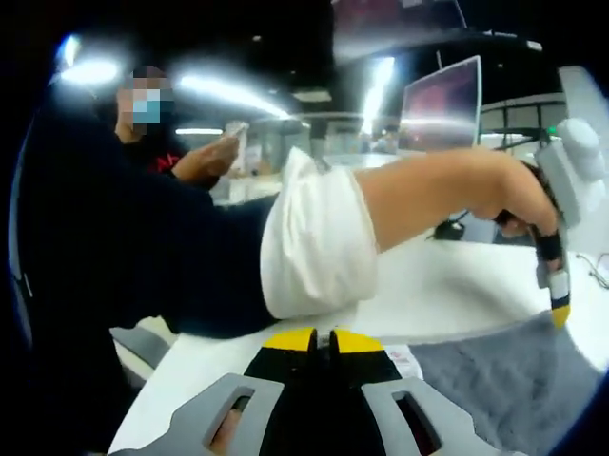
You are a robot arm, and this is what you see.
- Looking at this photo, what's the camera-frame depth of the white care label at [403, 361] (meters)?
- Approximately 0.128 meters.
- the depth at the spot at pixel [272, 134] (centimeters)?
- Approximately 447.6 centimeters.
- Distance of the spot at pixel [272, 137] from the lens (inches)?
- Approximately 177.3 inches.
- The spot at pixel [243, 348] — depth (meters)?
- Approximately 0.145 meters.
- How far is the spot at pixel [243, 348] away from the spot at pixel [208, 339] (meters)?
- Approximately 0.036 meters.
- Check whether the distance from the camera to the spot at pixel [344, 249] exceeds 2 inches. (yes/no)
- Yes.
